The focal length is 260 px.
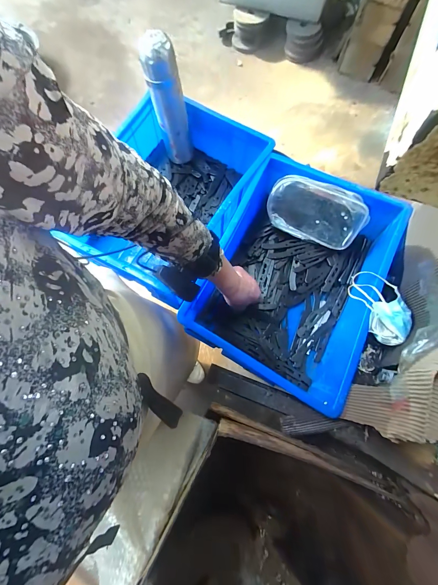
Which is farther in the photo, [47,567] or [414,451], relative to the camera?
[414,451]

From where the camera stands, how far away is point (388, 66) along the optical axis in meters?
1.515

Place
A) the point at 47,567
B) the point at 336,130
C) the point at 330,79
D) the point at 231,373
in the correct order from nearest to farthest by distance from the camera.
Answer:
the point at 47,567
the point at 231,373
the point at 336,130
the point at 330,79

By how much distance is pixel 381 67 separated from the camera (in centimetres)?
155.0

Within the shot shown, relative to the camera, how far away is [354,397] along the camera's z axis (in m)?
0.405

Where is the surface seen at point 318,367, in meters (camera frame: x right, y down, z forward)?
(0.208, 0.157, 0.547)

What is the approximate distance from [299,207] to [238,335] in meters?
0.302

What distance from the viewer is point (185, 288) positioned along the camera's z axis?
1.287 feet

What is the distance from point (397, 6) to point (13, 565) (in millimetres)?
2216

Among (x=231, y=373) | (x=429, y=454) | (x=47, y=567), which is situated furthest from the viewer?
(x=231, y=373)

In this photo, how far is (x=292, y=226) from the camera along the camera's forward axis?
1.912 feet

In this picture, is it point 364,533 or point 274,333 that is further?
point 274,333

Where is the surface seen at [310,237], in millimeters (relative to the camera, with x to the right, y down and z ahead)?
(202, -122, 579)

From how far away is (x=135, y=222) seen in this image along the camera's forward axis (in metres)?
0.271

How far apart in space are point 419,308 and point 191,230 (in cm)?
36.7

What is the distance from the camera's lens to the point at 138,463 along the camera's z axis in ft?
1.580

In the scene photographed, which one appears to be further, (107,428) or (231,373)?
(231,373)

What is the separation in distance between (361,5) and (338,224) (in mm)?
1779

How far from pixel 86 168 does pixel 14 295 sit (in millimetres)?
99

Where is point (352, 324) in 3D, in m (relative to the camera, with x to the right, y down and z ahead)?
(0.280, 0.066, 0.548)

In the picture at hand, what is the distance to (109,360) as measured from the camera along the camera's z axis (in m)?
0.163

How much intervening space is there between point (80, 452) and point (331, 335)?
52.9cm

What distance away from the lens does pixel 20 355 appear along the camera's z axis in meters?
0.117
